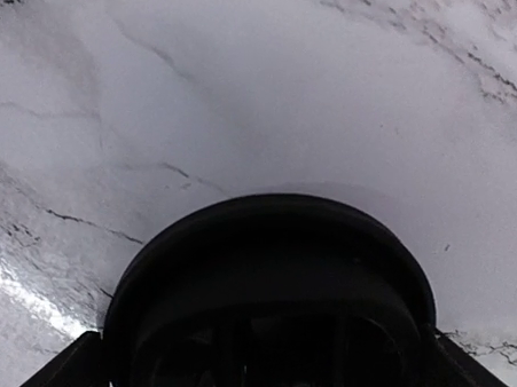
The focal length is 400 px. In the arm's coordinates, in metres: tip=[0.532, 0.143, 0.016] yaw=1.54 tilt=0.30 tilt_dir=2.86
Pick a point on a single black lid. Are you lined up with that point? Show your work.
Single black lid: pixel (267, 271)
Going straight down, the gripper lands at: (259, 355)
Gap right in the image ≈ 0.001 m
Gap up in the image ≈ 0.028 m
Image right, in the arm's axes = (cos(yaw), sin(yaw)) = (cos(1.54), sin(1.54)) = (0.031, 1.000)
Image up, in the arm's axes = (-sin(yaw), cos(yaw)) = (-1.000, 0.031)
Move = gap right × image right + gap up × image up = 0.001 × (0.031, 1.000) + 0.028 × (-1.000, 0.031) = (-0.028, 0.002) m
Target = tip + move = (0.532, 0.143) + (-0.028, 0.002) = (0.504, 0.145) m
Distance to move = √((-0.028)² + 0.002²) = 0.028 m
Lined up (within 0.02 m)? 0.028 ≥ 0.02, so no
